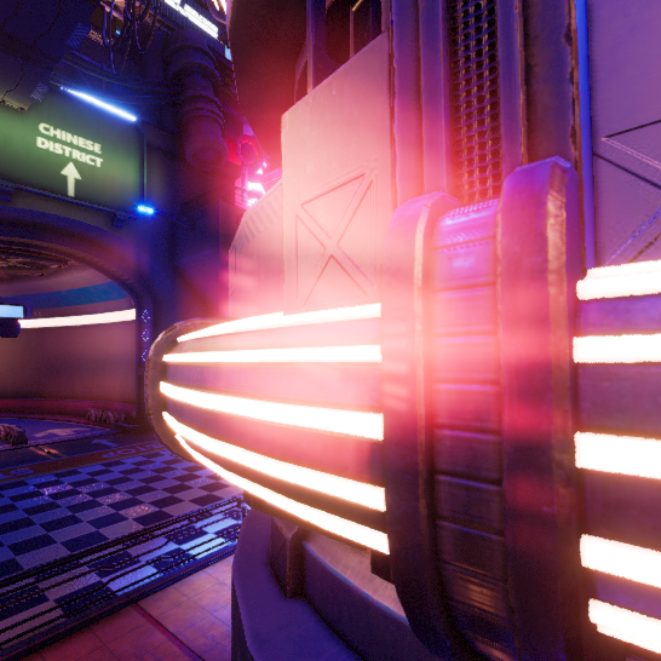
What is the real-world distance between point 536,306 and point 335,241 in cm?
73

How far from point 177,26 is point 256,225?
53270 millimetres

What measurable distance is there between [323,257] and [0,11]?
18.4 metres

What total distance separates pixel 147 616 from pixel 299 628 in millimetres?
6419

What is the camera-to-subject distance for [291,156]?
141 centimetres

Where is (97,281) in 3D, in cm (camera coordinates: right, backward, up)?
(-1722, -2865, 359)

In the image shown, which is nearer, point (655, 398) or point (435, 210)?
point (655, 398)

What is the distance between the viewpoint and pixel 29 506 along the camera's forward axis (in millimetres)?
12400

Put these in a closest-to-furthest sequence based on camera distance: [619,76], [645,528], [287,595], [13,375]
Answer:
[645,528] → [619,76] → [287,595] → [13,375]

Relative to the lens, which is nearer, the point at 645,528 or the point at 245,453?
the point at 645,528

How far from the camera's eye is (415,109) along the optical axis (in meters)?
1.00

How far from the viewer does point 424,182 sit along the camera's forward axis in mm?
959

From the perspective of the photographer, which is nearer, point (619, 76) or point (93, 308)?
point (619, 76)

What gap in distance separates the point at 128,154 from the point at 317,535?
83.9ft

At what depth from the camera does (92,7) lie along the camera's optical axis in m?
12.5

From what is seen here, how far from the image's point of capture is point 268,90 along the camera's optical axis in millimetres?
3568

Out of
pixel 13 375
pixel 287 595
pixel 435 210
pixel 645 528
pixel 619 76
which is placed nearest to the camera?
pixel 645 528

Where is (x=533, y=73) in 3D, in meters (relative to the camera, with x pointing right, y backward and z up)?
(0.42, -0.83, 0.54)

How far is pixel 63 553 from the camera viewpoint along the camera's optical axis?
367 inches

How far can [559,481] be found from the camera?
572 millimetres

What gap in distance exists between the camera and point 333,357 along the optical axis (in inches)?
37.1

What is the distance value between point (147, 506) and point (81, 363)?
25568 mm

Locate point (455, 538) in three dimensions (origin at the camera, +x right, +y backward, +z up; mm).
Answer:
(233, -711, -387)
